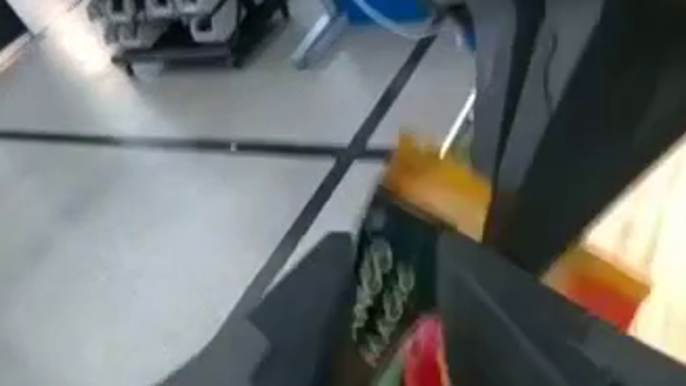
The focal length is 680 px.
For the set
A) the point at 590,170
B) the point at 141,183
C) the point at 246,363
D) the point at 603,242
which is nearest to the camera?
the point at 246,363

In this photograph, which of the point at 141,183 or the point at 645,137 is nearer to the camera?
the point at 645,137

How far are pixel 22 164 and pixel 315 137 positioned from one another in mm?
1729

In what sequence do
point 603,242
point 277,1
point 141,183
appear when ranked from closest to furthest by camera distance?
point 603,242, point 141,183, point 277,1

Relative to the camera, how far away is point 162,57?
3.289 meters

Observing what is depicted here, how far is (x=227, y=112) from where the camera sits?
2.836 meters

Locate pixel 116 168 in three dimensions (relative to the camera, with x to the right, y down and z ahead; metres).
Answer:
(-0.963, -0.105, 2.875)

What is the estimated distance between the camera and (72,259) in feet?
8.174

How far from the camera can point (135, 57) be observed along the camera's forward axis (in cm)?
338.5

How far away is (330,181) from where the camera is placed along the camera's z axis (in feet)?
7.211

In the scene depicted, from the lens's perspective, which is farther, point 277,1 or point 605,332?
point 277,1

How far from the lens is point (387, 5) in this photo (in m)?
2.704

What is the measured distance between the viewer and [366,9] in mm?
2757

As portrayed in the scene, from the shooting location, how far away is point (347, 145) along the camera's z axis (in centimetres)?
231.0

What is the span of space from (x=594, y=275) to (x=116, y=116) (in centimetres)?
336.4

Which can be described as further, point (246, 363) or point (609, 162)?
point (609, 162)

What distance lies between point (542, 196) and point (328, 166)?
212.8 cm

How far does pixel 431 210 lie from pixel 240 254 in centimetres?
201.1

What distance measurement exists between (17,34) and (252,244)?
3.472 metres

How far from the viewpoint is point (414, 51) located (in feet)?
8.469

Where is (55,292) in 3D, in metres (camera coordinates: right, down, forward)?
(-1.001, 0.344, 2.374)

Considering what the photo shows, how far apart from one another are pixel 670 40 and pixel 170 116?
9.994 feet

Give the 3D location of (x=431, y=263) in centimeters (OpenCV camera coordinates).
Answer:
(1.7, 1.4, 13.4)
